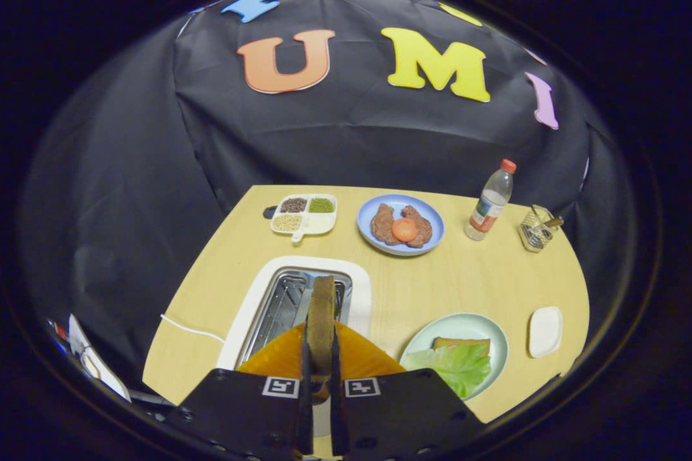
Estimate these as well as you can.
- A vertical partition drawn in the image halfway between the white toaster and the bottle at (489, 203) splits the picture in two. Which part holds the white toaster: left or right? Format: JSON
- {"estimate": "left"}
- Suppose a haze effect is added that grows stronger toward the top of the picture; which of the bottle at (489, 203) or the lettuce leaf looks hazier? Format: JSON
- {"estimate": "the bottle"}
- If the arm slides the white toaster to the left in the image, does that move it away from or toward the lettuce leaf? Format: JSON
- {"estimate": "away from"}
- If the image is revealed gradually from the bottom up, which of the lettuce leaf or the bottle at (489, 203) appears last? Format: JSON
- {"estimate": "the bottle"}
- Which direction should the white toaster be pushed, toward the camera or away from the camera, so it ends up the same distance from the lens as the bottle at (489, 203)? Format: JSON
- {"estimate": "away from the camera"}
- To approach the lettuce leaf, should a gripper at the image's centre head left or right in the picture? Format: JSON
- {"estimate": "right"}
